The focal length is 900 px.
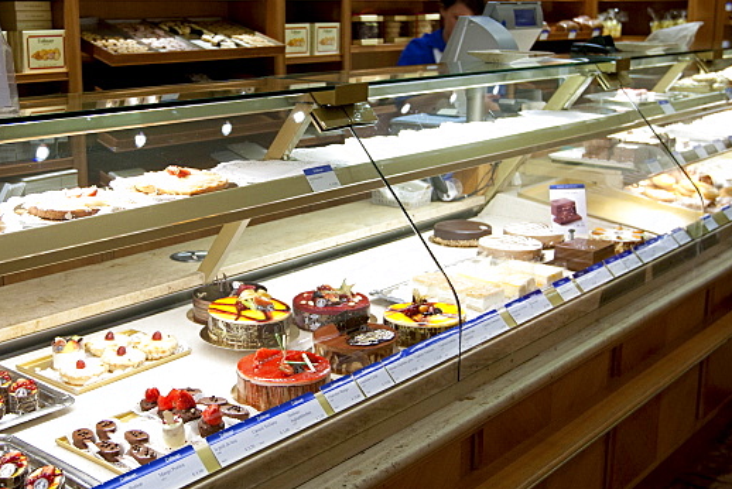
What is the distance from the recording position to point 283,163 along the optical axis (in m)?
2.25

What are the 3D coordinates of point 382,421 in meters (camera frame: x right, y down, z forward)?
(0.04, 0.39, 2.04)

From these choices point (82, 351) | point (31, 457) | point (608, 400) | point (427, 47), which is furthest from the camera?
point (427, 47)

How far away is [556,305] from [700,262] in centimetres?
112

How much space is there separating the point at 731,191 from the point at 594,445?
1.79 metres

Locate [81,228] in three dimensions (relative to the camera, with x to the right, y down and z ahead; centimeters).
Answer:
(-57, -3, 181)

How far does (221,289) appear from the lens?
258cm

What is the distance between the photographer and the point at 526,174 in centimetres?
333

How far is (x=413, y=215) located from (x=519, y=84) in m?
0.64

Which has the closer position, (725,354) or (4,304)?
(4,304)

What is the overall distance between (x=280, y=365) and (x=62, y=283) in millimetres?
879

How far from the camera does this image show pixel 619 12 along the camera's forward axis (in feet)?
29.7

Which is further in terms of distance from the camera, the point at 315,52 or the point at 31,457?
the point at 315,52

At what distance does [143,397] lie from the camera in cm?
207

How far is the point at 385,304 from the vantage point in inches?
101

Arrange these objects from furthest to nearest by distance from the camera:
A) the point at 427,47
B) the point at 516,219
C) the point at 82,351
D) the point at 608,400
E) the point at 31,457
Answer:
the point at 427,47 > the point at 516,219 > the point at 608,400 > the point at 82,351 > the point at 31,457

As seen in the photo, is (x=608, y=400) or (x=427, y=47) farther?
(x=427, y=47)

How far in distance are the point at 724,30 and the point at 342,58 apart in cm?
416

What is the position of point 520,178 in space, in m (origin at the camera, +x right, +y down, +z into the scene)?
(0.57, -0.25, 3.32)

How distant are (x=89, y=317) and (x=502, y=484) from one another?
1.18 m

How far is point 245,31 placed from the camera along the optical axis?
18.6ft

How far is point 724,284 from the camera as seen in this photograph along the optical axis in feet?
11.5

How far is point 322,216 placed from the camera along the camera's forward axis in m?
3.12
